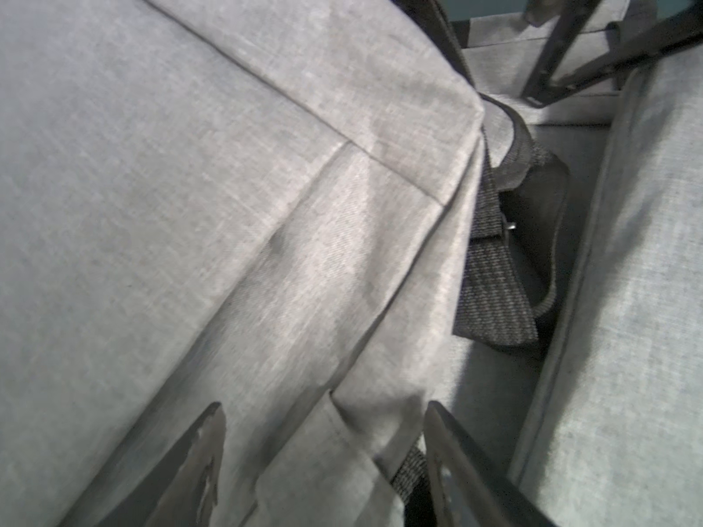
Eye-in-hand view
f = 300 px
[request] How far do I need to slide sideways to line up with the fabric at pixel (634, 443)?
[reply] right by 8.8 centimetres
